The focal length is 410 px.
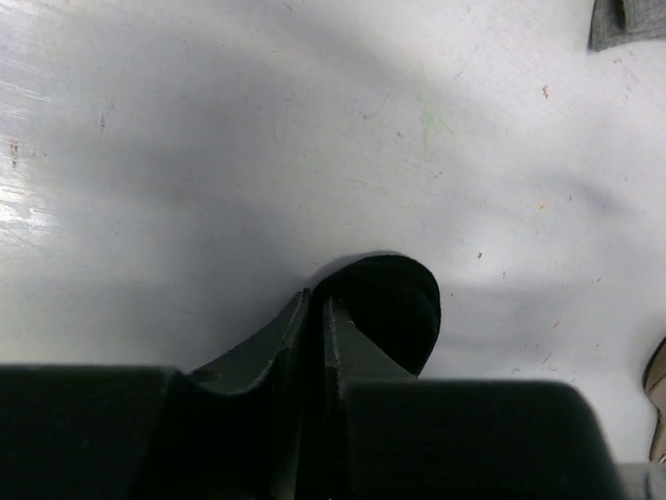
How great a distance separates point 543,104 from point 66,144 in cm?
17.9

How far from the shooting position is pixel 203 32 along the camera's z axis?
0.344 ft

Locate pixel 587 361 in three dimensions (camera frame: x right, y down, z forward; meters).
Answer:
(0.190, 0.081, 0.299)

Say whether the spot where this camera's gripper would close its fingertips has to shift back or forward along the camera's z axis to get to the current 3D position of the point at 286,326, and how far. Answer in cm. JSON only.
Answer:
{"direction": "back", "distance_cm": 2.6}

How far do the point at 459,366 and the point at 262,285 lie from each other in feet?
0.429

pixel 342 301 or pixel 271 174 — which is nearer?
pixel 271 174

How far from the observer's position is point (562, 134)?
0.188 metres

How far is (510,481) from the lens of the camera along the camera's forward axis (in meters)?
0.029

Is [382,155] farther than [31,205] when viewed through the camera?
Yes

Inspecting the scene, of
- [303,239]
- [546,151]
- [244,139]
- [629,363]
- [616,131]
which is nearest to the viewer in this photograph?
[244,139]

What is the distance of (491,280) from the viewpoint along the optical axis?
0.204m

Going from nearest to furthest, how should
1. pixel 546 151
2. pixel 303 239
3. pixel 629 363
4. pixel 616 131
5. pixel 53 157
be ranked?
1. pixel 53 157
2. pixel 303 239
3. pixel 546 151
4. pixel 616 131
5. pixel 629 363

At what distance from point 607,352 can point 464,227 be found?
8.64 inches

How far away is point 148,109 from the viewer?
0.106 m

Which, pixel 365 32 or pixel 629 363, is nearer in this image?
pixel 365 32

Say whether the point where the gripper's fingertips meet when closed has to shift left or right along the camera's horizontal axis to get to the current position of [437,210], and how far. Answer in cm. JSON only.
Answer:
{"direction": "right", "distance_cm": 5.0}

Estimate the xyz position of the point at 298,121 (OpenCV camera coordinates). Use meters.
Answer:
(-0.010, -0.041, 0.126)

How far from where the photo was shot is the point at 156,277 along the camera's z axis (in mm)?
123

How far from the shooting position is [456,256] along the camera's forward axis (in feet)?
0.605

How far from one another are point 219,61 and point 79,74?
34mm

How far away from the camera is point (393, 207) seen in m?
0.156

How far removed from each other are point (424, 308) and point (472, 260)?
3.6 centimetres

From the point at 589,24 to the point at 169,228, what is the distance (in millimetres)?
187

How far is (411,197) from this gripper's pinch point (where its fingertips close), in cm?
5.5

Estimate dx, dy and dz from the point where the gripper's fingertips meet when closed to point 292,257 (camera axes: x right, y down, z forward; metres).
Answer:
(-0.008, -0.016, -0.006)

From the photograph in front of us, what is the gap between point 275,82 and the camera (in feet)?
0.388

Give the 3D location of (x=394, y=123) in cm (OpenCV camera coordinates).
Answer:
(2.2, -4.5, 14.3)
